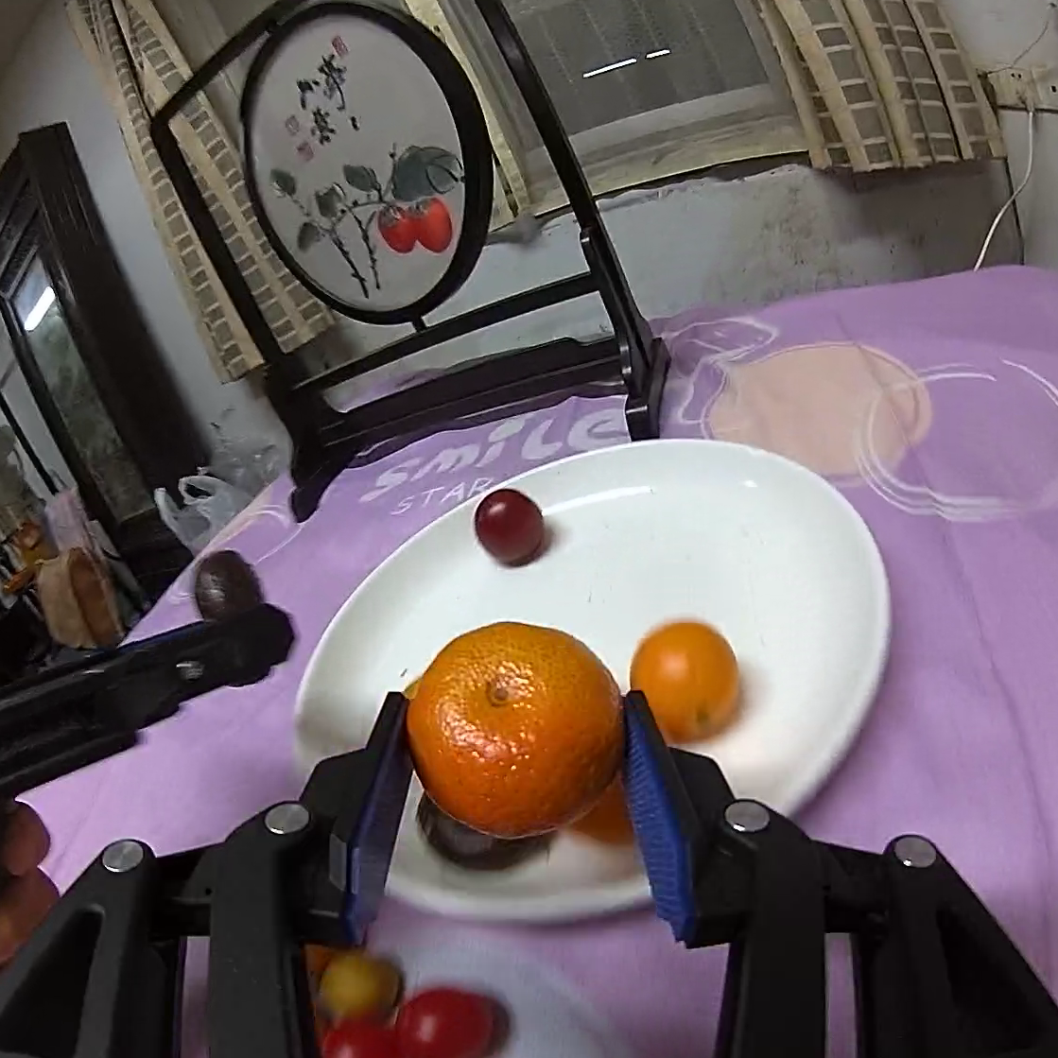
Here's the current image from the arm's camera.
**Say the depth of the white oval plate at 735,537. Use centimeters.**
Maybe 26.6 cm.

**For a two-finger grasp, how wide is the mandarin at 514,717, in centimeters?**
It's about 4.2 cm across.

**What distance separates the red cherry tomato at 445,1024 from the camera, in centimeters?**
That's 12.7 cm.

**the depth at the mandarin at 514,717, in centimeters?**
The depth is 10.3 cm.

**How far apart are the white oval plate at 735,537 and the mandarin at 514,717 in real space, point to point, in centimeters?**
Around 19.7 cm, point to point.

